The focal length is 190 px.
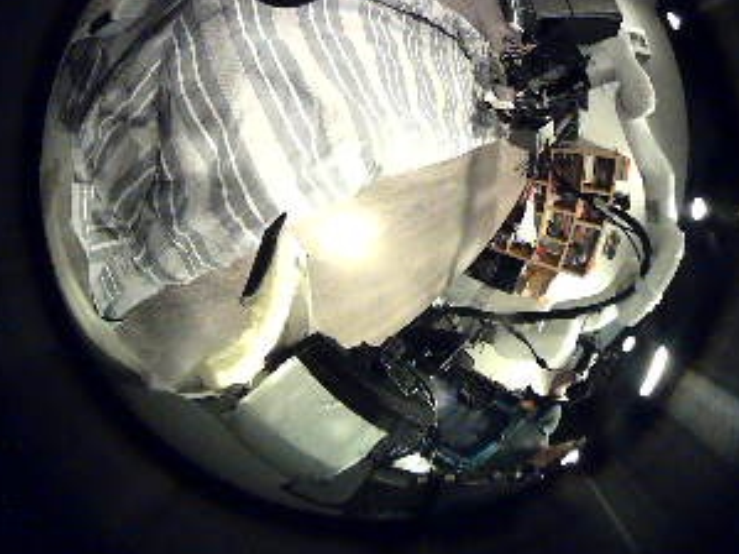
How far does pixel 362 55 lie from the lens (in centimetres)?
8.0

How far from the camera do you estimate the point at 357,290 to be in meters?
0.26

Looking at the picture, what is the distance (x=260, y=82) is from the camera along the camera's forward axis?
6.5cm

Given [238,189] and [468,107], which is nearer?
[238,189]

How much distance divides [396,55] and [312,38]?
0.324ft

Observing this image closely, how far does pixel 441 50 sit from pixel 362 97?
0.19m

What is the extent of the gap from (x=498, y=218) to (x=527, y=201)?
132.4 centimetres

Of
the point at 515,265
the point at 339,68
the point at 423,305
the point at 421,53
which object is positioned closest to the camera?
the point at 339,68

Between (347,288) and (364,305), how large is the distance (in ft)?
0.17

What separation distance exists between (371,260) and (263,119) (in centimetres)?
19.8

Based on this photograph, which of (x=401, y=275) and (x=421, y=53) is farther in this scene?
(x=401, y=275)

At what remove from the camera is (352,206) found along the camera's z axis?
0.19m

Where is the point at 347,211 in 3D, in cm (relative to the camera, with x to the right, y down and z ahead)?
(-2.4, -6.7, 19.0)

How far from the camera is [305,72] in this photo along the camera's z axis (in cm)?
7.2

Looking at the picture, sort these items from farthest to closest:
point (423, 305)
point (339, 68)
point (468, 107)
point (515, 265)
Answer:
point (515, 265) > point (423, 305) > point (468, 107) > point (339, 68)

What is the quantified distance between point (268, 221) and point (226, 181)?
0.04 metres

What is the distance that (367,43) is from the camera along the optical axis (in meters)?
0.07

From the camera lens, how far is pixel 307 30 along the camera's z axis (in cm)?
4.9

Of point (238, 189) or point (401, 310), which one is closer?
point (238, 189)

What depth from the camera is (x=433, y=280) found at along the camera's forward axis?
381mm

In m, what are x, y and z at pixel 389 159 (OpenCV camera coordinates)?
(0.020, -0.114, 0.160)

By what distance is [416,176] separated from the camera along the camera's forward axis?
21.6cm

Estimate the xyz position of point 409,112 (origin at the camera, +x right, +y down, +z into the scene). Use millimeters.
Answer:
(43, -168, 141)
